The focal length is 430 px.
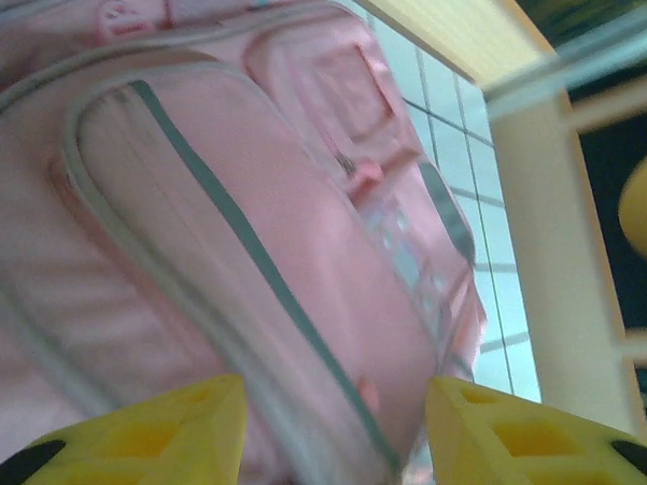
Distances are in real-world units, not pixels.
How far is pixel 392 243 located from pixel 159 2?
0.696 feet

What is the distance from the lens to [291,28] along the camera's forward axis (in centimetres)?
29.2

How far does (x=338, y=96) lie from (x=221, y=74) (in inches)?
4.47

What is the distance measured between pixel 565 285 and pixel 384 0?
0.48 metres

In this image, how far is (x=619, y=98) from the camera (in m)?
0.62

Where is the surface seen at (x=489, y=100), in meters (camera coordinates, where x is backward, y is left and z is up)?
(-0.732, -0.288, 0.247)

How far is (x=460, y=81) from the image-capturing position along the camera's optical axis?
2.090 ft

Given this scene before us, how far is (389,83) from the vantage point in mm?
375

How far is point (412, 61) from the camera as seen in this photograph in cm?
54.0

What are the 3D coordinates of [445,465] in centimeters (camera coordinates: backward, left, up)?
(-8.1, -2.3, -4.3)

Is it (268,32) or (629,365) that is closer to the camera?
(268,32)

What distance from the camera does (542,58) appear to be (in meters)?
0.66

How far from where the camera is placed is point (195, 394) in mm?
82

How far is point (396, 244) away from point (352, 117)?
0.10 meters

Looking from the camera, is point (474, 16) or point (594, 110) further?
point (594, 110)

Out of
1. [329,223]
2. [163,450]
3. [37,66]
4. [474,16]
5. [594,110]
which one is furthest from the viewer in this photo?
[594,110]

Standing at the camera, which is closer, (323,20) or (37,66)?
(37,66)

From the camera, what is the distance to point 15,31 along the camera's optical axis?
17.7cm

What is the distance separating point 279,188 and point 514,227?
1.915 ft

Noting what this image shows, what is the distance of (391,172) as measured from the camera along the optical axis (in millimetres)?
345

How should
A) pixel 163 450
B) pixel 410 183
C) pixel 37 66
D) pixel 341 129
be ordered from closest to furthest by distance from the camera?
pixel 163 450 → pixel 37 66 → pixel 341 129 → pixel 410 183

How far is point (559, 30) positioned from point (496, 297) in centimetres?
39.0

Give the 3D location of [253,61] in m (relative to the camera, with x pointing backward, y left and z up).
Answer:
(-0.262, 0.043, 0.112)
